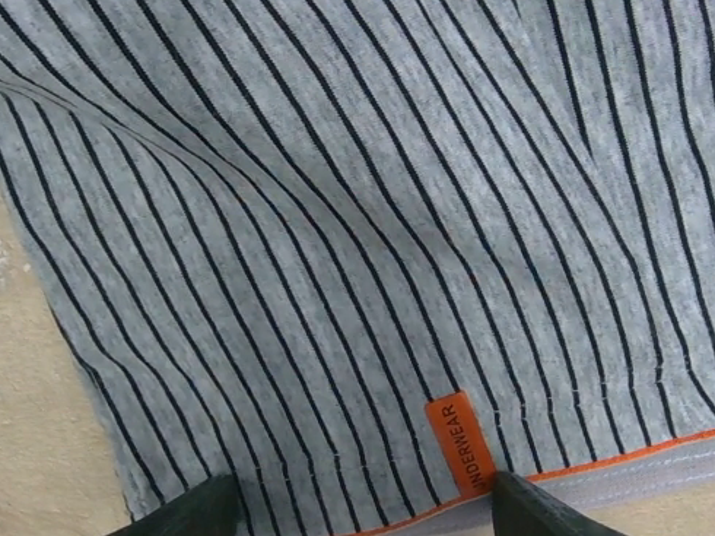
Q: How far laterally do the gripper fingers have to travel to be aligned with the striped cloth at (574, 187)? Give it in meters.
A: Something like 0.042m to the right.
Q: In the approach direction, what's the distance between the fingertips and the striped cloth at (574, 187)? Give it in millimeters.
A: 25mm or so.
